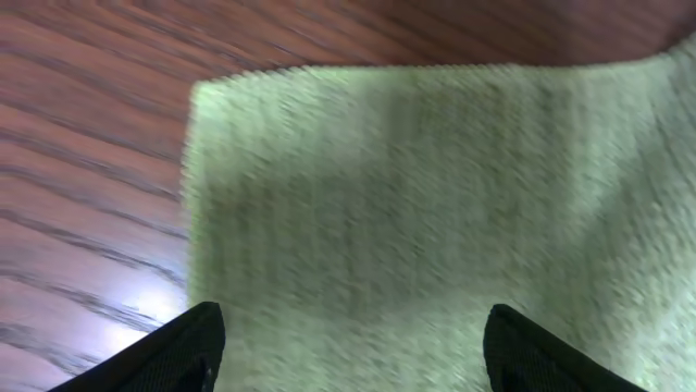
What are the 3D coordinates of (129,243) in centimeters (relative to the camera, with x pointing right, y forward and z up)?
(-6.3, 10.0, -1.3)

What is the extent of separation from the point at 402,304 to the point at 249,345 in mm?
50

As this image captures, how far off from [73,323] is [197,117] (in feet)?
0.224

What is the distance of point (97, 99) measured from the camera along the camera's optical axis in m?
0.096

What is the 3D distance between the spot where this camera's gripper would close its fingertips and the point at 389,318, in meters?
0.025

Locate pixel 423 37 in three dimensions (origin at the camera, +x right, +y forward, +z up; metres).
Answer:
(0.023, 0.110, 0.050)

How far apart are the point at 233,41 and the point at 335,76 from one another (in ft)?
0.101

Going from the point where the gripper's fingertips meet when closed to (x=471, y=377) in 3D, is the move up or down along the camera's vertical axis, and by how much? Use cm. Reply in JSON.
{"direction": "down", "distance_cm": 2.9}

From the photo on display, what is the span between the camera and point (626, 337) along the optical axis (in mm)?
132

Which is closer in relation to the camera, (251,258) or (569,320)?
(251,258)

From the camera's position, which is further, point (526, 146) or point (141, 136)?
point (526, 146)

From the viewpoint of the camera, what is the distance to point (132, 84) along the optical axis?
97mm

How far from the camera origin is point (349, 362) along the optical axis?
0.114m

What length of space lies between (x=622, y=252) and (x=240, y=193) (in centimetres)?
13.6

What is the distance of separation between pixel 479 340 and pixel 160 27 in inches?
5.47

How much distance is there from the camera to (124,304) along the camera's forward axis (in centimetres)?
10.1

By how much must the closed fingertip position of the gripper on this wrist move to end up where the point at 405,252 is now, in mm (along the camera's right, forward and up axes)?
(19, 19, 16)

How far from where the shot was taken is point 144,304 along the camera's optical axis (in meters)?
0.102

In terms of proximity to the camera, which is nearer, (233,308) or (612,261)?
(233,308)

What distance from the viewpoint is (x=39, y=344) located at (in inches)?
3.86

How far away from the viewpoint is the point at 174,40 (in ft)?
0.323

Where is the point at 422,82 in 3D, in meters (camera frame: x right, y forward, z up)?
(0.023, 0.111, 0.036)

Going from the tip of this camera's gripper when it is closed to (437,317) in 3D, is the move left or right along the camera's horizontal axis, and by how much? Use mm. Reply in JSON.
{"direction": "right", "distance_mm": 30}

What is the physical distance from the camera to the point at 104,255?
0.326ft
